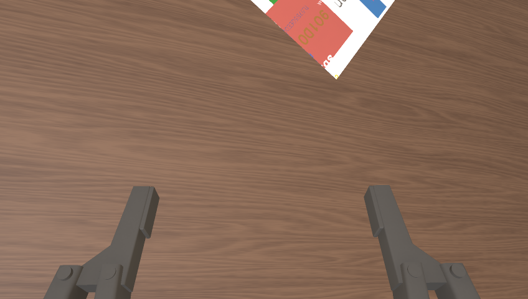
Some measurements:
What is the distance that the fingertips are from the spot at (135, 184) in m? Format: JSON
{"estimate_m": 0.135}

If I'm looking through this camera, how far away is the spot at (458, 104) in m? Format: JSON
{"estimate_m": 0.352}

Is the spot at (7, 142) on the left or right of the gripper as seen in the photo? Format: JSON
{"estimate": "left"}

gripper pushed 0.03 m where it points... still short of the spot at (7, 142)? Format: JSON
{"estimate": true}

